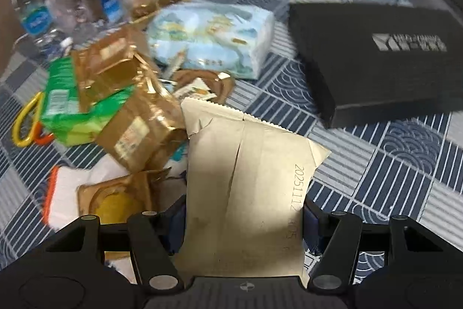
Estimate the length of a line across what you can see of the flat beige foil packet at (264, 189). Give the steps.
Actual size ≈ 5.4 cm
Opposite edges: (187, 186), (307, 192)
Size in pixels = sqrt((307 - 187)^2 + (192 - 186)^2) = 120 px
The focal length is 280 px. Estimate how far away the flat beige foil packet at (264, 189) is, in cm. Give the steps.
Distance from the camera = focal length * actual size / size in pixels = 280 * 5.4 / 120 = 12.6 cm
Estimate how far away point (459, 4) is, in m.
0.43
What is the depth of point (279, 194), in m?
0.12
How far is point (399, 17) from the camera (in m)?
0.36
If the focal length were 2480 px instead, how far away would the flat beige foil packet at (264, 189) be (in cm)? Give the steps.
Distance from the camera = focal length * actual size / size in pixels = 2480 * 5.4 / 120 = 111.6 cm
